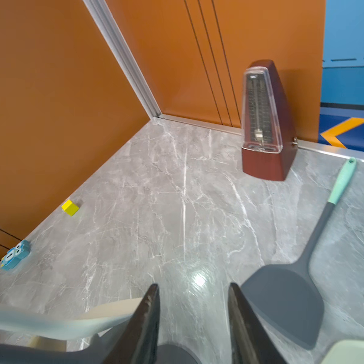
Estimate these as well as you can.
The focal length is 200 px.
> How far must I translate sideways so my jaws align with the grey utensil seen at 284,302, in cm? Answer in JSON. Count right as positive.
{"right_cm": 11.6}
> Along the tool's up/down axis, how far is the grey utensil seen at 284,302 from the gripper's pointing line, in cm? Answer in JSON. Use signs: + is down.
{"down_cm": 16.5}
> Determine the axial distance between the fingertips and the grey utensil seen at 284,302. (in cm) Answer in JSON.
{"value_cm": 10.7}
